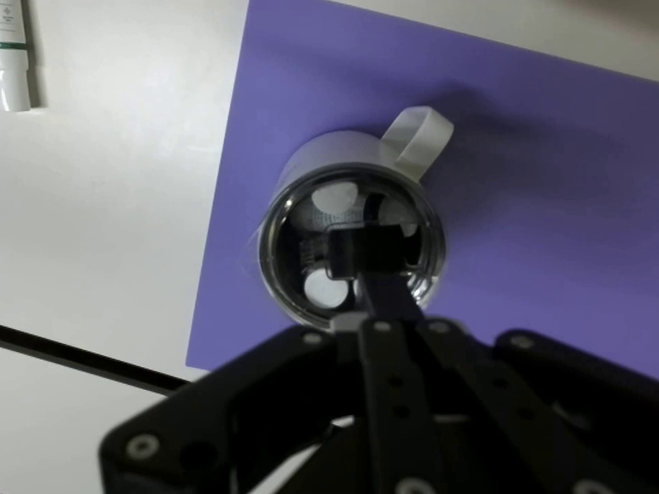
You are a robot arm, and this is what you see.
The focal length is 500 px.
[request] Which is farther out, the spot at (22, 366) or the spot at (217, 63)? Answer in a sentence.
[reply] Between the spot at (217, 63) and the spot at (22, 366), the one that lies farther from the camera is the spot at (22, 366).
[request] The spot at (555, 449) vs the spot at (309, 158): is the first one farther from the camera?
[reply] no
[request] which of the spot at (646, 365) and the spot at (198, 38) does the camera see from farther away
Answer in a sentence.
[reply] Comparing the spot at (198, 38) and the spot at (646, 365), the more distant object is the spot at (646, 365).
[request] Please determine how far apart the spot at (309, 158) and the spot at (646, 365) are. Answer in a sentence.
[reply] The Euclidean distance from the spot at (309, 158) to the spot at (646, 365) measures 0.283m.
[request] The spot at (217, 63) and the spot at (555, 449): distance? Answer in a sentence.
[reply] The spot at (217, 63) and the spot at (555, 449) are 0.270m apart.
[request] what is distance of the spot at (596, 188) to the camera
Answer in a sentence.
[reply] The spot at (596, 188) has a depth from the camera of 0.318m.
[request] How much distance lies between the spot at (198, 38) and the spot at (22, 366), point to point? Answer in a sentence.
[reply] The spot at (198, 38) and the spot at (22, 366) are 0.279m apart.
